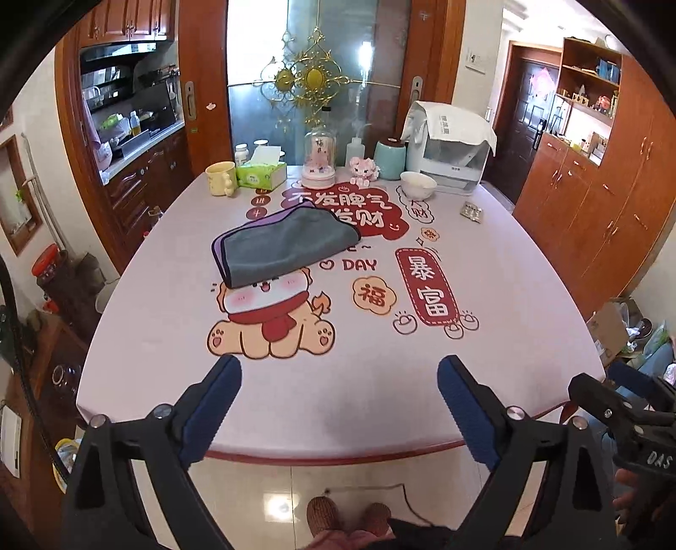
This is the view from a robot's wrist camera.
Relative to the camera, the pink table at pixel <507, 296> sits at a depth of 49 centimetres.
The distance from the camera to the yellow mug at pixel <220, 179> is 65 centimetres.
Of the two, the towel at pixel <284, 248> and the covered appliance at pixel <450, 148>, the one nearest the camera is the towel.
The camera is separated from the tissue box at pixel <261, 174> by 69 centimetres.
The straight-line distance between the towel at pixel <284, 248> and the pink table at pixel <507, 296> is 50 centimetres.
Of the white bowl at pixel <417, 185> and the spot at <359, 315>, the one nearer the lens is the spot at <359, 315>.
